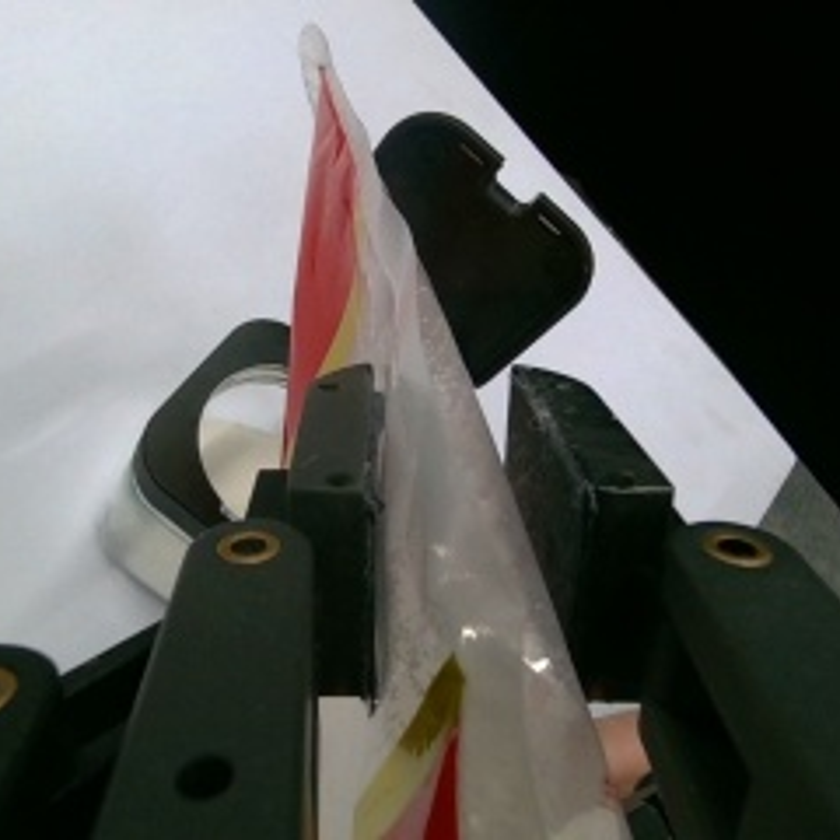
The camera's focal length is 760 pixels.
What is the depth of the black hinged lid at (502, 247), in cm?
21.7
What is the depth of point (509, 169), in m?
0.474
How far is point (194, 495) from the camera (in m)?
0.213
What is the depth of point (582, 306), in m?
0.450
